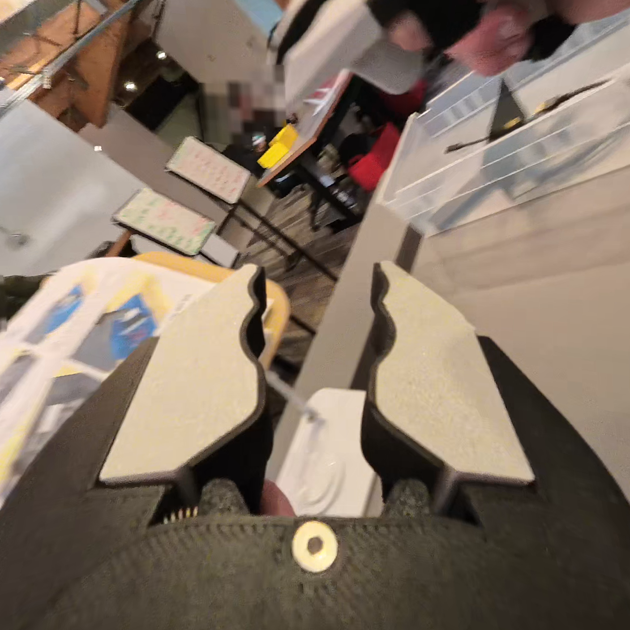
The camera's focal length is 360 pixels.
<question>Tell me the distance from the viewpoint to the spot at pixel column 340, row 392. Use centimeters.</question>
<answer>50.7 centimeters</answer>
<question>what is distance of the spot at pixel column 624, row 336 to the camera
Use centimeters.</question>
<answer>28.4 centimeters</answer>
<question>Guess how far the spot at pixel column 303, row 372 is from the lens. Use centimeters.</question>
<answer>62.0 centimeters</answer>
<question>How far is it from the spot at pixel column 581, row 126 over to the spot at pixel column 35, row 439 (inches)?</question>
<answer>23.9 inches</answer>
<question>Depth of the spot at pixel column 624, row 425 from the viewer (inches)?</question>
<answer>10.1 inches</answer>
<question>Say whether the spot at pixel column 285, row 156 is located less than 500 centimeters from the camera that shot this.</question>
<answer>yep</answer>
